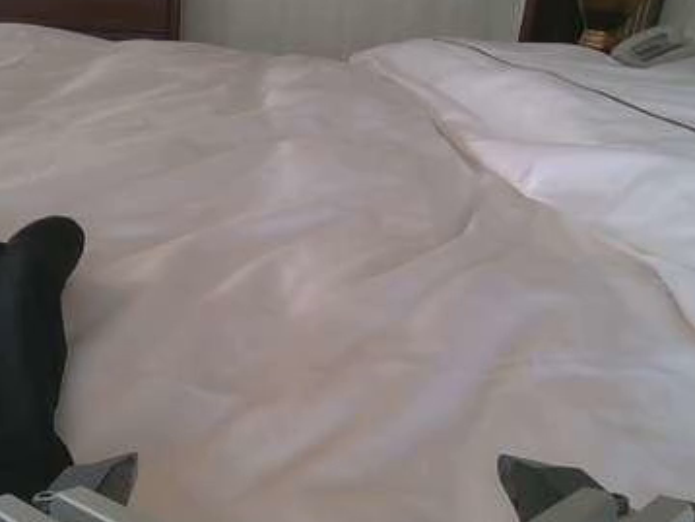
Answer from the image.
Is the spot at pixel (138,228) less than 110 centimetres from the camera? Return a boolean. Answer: True
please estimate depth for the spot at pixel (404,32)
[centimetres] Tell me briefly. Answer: It's roughly 361 centimetres from the lens.
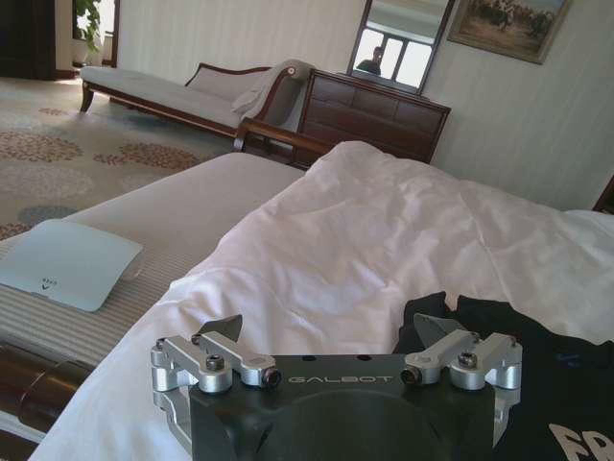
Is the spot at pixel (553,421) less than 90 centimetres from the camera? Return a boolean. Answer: True
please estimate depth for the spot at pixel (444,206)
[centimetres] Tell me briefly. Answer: It's roughly 108 centimetres from the lens.
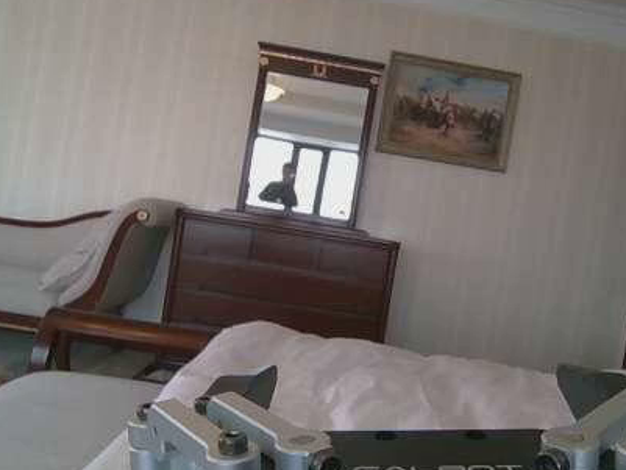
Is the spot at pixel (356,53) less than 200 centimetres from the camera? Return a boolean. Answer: False
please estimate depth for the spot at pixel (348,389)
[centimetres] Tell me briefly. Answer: It's roughly 121 centimetres from the lens.
